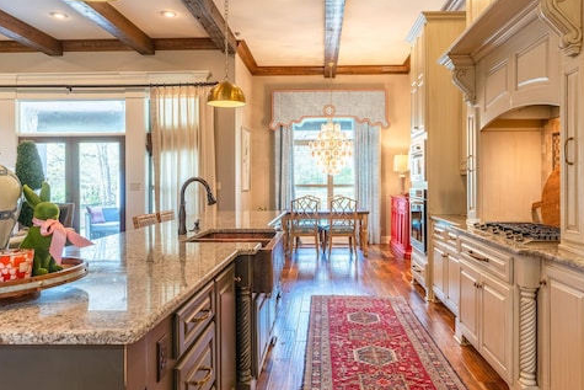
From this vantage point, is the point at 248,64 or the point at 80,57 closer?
the point at 80,57

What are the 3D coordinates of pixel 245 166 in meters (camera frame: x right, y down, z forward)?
(-0.75, -0.47, 6.87)

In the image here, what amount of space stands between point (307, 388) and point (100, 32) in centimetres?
519

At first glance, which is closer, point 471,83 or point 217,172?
point 471,83

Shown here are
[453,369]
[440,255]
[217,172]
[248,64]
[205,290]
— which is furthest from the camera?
[248,64]

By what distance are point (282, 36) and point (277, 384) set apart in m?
4.64

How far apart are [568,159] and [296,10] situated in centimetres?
374

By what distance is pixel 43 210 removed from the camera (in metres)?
1.23

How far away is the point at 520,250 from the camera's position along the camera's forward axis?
2.02 m

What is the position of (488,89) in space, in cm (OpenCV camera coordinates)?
(140, -75, 291)

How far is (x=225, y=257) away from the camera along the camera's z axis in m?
1.85

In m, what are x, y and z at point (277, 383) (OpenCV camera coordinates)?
(-0.08, 1.11, 2.54)

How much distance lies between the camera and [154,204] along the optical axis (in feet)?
19.6

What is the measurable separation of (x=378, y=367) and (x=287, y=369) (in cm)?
58

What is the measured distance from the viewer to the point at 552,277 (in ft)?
6.32

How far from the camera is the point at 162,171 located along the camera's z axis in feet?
19.3

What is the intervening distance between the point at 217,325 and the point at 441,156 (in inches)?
120

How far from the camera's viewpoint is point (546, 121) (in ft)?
9.46

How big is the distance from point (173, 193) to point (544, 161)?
4.53 meters

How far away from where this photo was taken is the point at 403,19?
16.6ft

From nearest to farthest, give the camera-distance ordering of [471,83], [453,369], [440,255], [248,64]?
[453,369]
[471,83]
[440,255]
[248,64]

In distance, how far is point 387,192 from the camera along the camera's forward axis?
7659 millimetres

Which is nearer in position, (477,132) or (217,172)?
(477,132)
